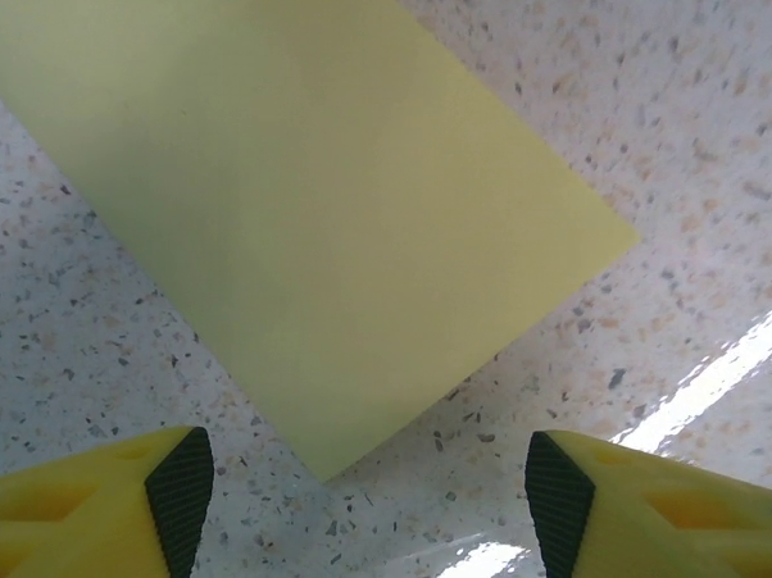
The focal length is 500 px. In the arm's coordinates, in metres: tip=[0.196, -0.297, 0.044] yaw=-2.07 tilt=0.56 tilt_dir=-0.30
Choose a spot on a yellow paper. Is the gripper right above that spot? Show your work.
Yellow paper: pixel (354, 222)
Where the gripper would land: (385, 415)
Offset right in the image ~ -0.008 m
Offset up in the image ~ 0.049 m
Image right, in the arm's axes = (cos(yaw), sin(yaw)) = (cos(-2.07), sin(-2.07)) = (-0.479, -0.878)
Image up, in the arm's axes = (-sin(yaw), cos(yaw)) = (0.878, -0.479)
Move = offset right * image right + offset up * image up = -0.008 * (-0.479, -0.878) + 0.049 * (0.878, -0.479) = (0.047, -0.016) m
Target = tip + move = (0.196, -0.297) + (0.047, -0.016) = (0.243, -0.313) m
Length of the move = sqrt(0.047**2 + (-0.016)**2) = 0.050 m
Lined up (within 0.02 m)? 0.050 >= 0.02, so no
